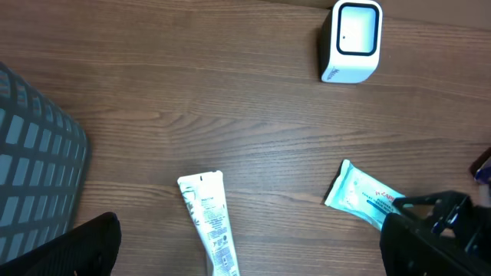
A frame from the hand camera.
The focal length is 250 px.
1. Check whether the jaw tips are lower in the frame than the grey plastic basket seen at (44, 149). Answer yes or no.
Yes.
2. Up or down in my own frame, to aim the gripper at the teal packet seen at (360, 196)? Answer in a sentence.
For pointing at the teal packet seen at (360, 196), the required vertical shift in the gripper frame is down.
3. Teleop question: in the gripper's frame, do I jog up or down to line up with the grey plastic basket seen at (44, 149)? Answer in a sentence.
In the tool frame, the vertical direction toward the grey plastic basket seen at (44, 149) is down.
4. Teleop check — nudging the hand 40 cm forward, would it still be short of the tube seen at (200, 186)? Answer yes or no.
no
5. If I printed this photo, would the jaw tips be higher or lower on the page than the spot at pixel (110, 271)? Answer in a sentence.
The jaw tips are higher in the photo.
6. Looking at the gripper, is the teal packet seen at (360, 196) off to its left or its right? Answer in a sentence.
Measured against the claw, the teal packet seen at (360, 196) lies right.
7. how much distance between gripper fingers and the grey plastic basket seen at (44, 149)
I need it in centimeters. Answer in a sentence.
From the end effector fingertips to the grey plastic basket seen at (44, 149) it is 27.8 cm.
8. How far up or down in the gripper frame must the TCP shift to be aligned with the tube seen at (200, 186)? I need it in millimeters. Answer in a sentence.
In the end effector's frame, the vertical correction needed to align with the tube seen at (200, 186) is 162 mm down.
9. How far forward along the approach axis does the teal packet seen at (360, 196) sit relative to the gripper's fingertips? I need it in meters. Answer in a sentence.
The approach depth from the fingertips to the teal packet seen at (360, 196) is about 0.254 m.
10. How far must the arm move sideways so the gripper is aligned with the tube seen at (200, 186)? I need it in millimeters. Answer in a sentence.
For the fingers to line up with the tube seen at (200, 186), the hand should shift 71 mm to the left.
